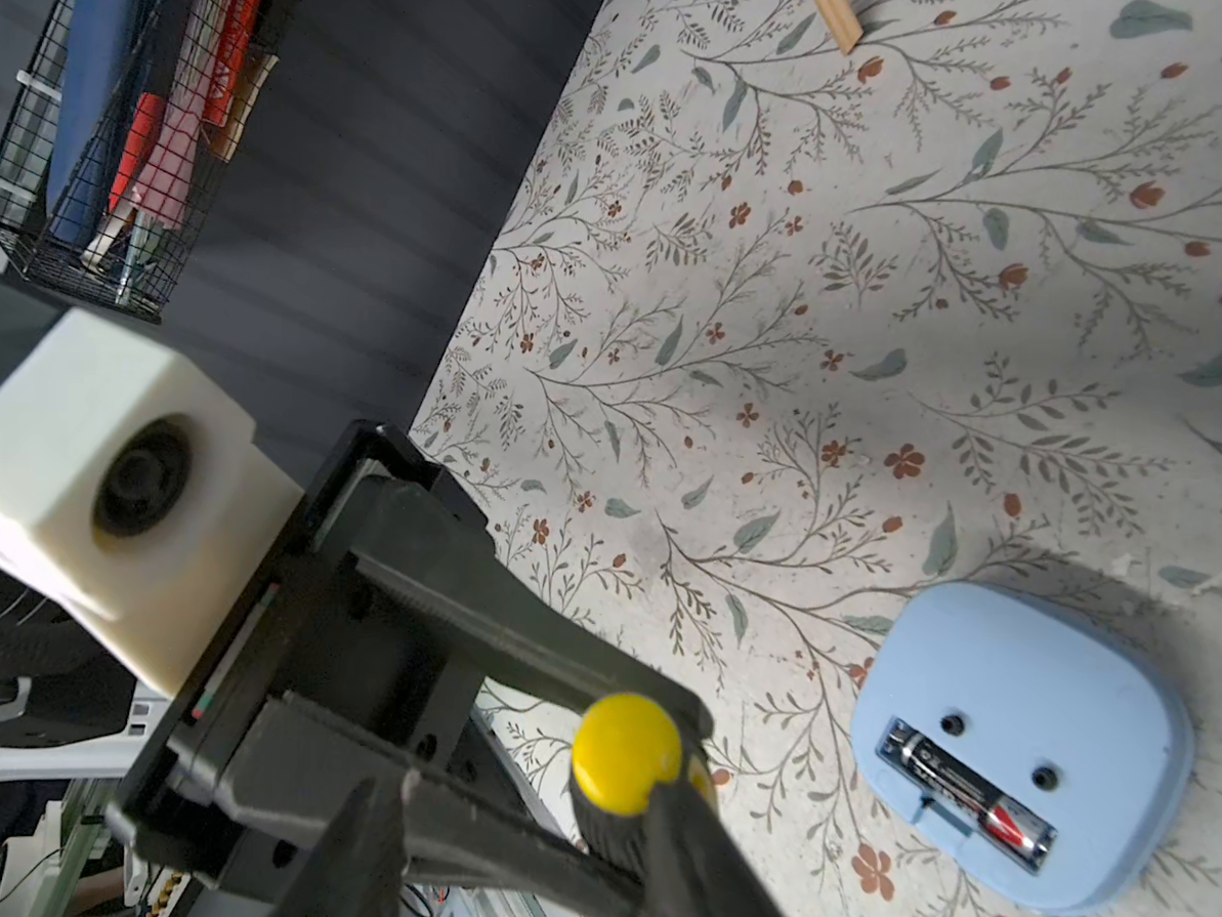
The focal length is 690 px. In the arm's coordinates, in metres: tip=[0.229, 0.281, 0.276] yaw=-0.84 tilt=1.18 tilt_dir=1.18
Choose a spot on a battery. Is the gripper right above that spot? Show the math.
Battery: at (969, 795)
Where the gripper would land: (620, 820)
Offset right in the image: about -0.018 m, after correcting for the viewing angle (in raw pixels, the point is right of the landing spot)
Offset up in the image: about 0.013 m
Image right, in the arm's axes = (cos(yaw), sin(yaw)) = (cos(-0.84), sin(-0.84)) = (0.667, -0.745)
Image up, in the arm's axes = (-sin(yaw), cos(yaw)) = (0.745, 0.667)
Move = offset right * image right + offset up * image up = -0.018 * (0.667, -0.745) + 0.013 * (0.745, 0.667) = (-0.002, 0.022) m
New position = tip + move = (0.229, 0.281) + (-0.002, 0.022) = (0.227, 0.303) m
Length of the move = sqrt((-0.002)^2 + 0.022^2) = 0.022 m
Lined up (within 0.02 m)? 0.022 >= 0.02, so no
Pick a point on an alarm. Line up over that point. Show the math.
Alarm: at (1065, 673)
Where the gripper would land: (620, 820)
Offset right in the image: about 0.024 m
Offset up in the image: about 0.047 m
Image right, in the arm's axes = (cos(yaw), sin(yaw)) = (cos(-0.84), sin(-0.84)) = (0.667, -0.745)
Image up, in the arm's axes = (-sin(yaw), cos(yaw)) = (0.745, 0.667)
Move = offset right * image right + offset up * image up = 0.024 * (0.667, -0.745) + 0.047 * (0.745, 0.667) = (0.051, 0.013) m
New position = tip + move = (0.229, 0.281) + (0.051, 0.013) = (0.280, 0.294) m
Length of the move = sqrt(0.051^2 + 0.013^2) = 0.053 m
Lined up before moving (within 0.02 m)? 0.053 >= 0.02, so no
